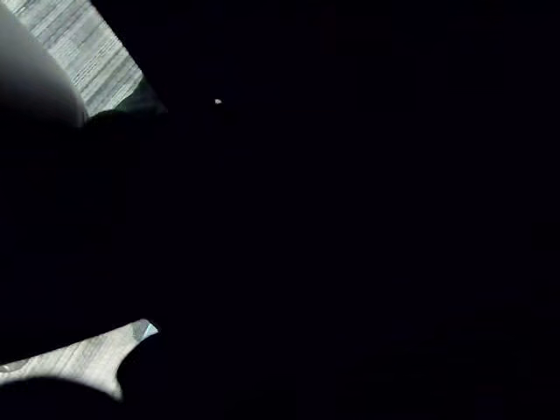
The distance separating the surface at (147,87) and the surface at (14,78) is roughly 4.4 inches.
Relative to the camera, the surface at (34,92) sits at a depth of 5.8 inches.
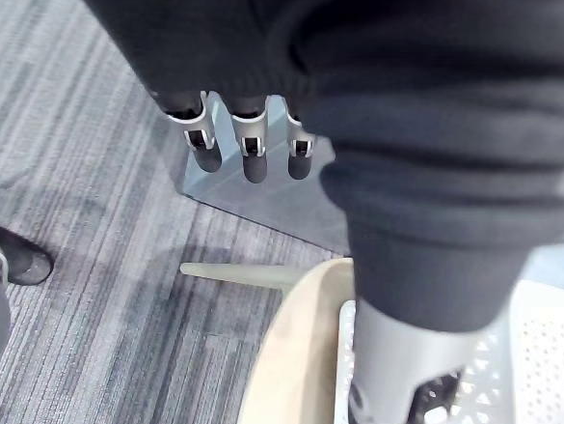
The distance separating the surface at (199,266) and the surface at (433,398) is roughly 21.7 inches.
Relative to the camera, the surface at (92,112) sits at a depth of 21.7 inches.
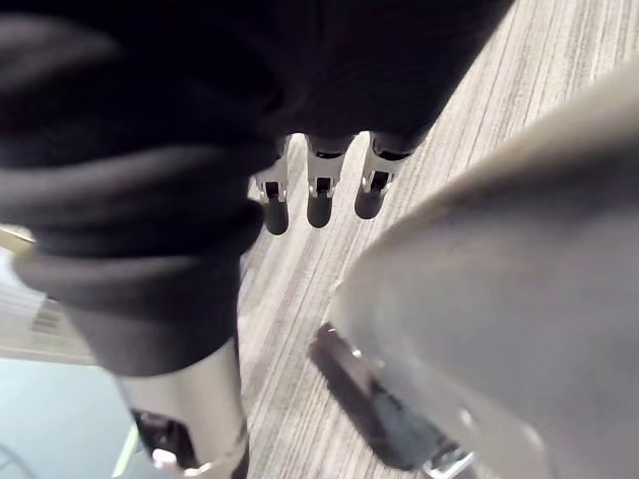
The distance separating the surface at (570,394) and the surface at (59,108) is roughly 5.7 inches.
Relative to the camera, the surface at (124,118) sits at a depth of 1.7 inches.
